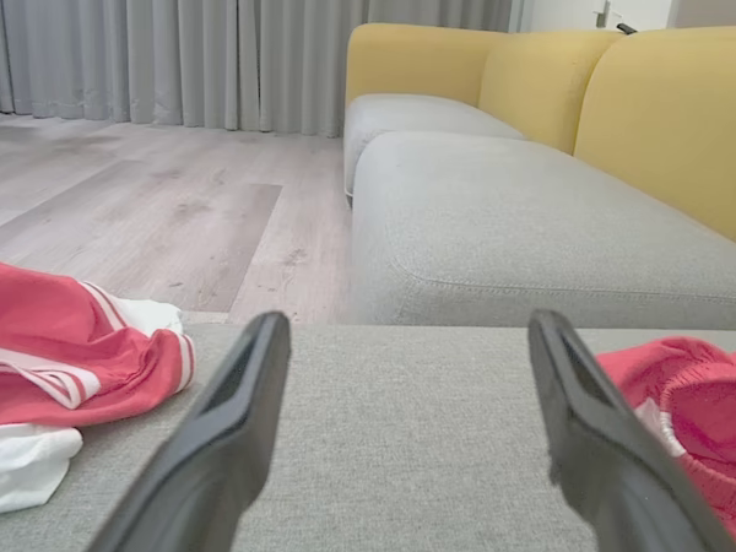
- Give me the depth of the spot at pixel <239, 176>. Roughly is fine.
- The spot at pixel <239, 176> sits about 2.5 metres away.
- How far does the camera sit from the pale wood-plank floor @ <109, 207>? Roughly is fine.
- Estimated at 2.0 metres.
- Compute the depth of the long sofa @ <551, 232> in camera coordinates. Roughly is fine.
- Estimated at 0.8 metres.
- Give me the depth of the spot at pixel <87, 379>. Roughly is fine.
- Roughly 0.3 metres from the viewpoint.
